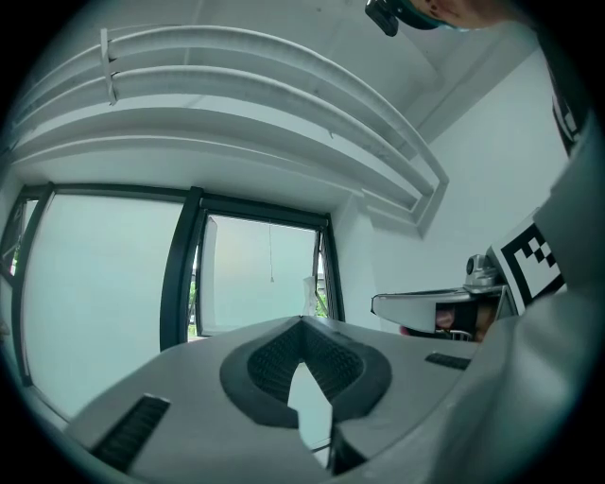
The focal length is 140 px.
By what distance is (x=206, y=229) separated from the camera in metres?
0.774

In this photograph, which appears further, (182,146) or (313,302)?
(313,302)

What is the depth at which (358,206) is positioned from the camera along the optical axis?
827 millimetres

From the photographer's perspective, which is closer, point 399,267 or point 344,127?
point 344,127

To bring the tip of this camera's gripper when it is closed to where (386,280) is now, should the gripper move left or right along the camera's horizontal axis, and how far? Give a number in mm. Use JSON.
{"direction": "right", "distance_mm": 463}

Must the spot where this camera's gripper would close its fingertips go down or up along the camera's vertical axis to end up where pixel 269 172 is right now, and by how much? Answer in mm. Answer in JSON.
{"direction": "up", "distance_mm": 411}

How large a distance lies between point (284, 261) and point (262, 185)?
526 mm

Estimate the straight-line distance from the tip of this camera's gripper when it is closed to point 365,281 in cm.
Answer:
69.8

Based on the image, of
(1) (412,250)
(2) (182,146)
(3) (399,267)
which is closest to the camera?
(2) (182,146)

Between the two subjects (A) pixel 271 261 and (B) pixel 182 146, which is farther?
(A) pixel 271 261

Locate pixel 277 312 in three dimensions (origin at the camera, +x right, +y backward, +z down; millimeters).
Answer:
(-183, -957, 512)

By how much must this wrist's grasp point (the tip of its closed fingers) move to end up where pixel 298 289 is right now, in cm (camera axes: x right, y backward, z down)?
(-4.3, -92.4, 30.9)

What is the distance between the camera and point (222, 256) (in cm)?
82.8

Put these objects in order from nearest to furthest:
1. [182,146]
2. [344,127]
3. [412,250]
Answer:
[182,146] < [344,127] < [412,250]

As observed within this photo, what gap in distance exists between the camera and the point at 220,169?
0.627 meters

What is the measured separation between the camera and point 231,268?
846 mm

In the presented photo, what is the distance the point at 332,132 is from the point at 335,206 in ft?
1.603

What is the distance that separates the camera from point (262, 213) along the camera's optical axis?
842 millimetres

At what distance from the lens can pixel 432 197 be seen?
1141 millimetres

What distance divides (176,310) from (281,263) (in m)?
0.678

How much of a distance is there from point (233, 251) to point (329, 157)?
2.810 feet

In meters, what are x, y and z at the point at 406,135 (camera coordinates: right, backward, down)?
(0.658, -0.668, -0.677)

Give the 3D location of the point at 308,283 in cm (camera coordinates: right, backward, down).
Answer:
(4.3, -104.5, 31.4)

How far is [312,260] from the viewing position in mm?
1099

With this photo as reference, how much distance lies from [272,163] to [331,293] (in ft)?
2.730

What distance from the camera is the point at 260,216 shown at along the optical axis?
0.850 meters

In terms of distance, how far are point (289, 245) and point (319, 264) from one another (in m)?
0.264
